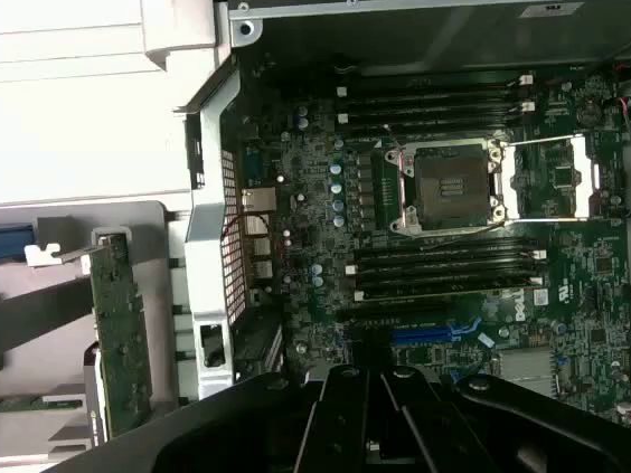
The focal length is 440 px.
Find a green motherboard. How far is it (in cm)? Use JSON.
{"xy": [446, 218], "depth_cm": 35.2}
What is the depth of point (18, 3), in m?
0.361
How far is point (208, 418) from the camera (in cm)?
8.6
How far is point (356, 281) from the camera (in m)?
0.338
